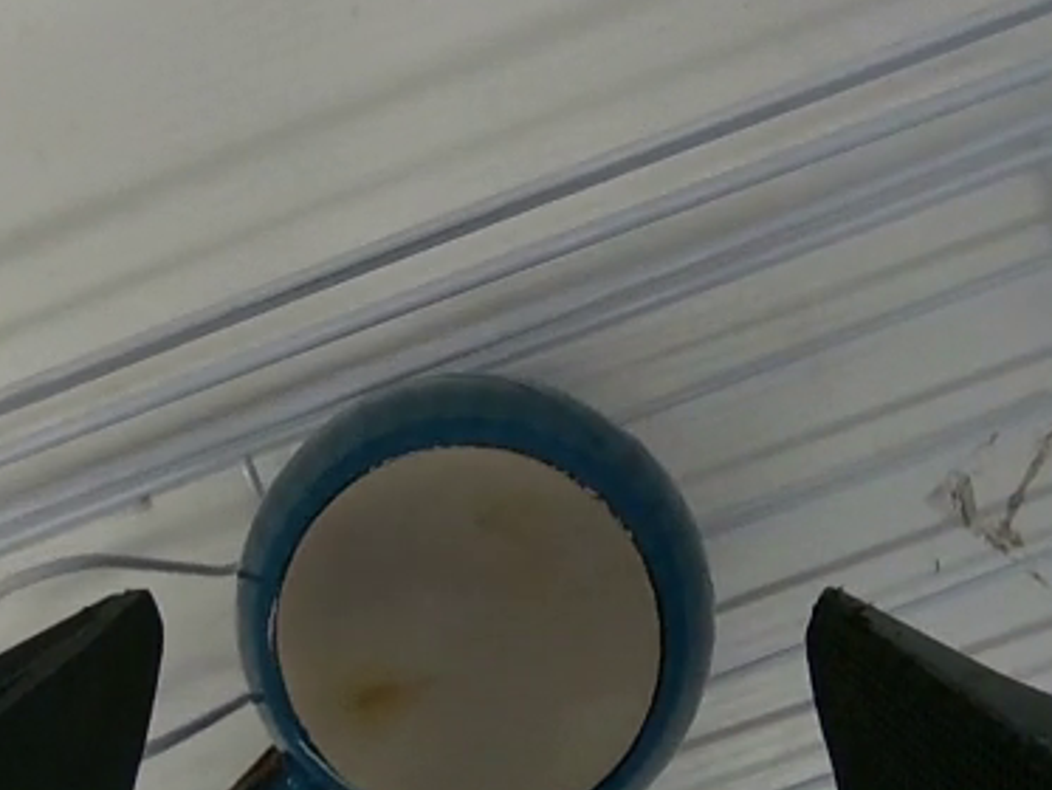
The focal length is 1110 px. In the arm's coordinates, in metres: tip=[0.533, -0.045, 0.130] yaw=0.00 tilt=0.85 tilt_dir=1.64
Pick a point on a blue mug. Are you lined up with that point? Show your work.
Blue mug: pixel (469, 627)
Spot straight below the gripper: (489, 548)
Gap right in the image: about -0.004 m
Gap up in the image: about -0.013 m
Image right, in the arm's axes = (cos(yaw), sin(yaw)) = (cos(0.00), sin(0.00)) = (1.000, 0.000)
Image up, in the arm's axes = (-sin(yaw), cos(yaw)) = (0.000, 1.000)
Move = gap right * image right + gap up * image up = -0.004 * (1.000, 0.000) + (-0.013) * (0.000, 1.000) = (-0.004, -0.013) m
New position = tip + move = (0.533, -0.045) + (-0.004, -0.013) = (0.529, -0.058) m
Distance to move = sqrt((-0.004)^2 + (-0.013)^2) = 0.014 m
Lined up (within 0.02 m)? 0.014 < 0.02, so yes
